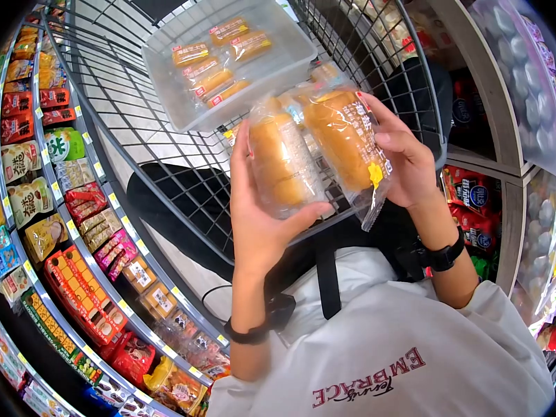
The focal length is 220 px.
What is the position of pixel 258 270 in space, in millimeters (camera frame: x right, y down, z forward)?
(-21, 66, 221)

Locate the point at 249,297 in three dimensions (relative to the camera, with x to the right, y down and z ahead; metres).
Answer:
(-0.033, 0.102, 0.232)

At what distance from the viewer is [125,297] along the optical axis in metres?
1.71

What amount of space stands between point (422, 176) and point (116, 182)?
4.083 feet

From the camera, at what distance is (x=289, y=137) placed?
175 mm

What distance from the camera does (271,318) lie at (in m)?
0.28

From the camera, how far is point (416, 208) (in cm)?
22.0

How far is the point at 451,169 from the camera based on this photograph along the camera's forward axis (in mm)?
448

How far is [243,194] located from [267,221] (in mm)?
35

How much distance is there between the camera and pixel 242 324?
244 mm

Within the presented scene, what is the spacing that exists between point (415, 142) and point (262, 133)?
143 mm

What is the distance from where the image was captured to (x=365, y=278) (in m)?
0.31

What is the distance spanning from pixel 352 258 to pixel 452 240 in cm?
16.5

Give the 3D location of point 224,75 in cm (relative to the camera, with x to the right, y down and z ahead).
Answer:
(-12.0, -29.7, 39.9)

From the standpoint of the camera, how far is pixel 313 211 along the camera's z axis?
7.80 inches

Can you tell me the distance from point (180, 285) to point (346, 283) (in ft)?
3.59

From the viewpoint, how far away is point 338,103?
15.6 cm
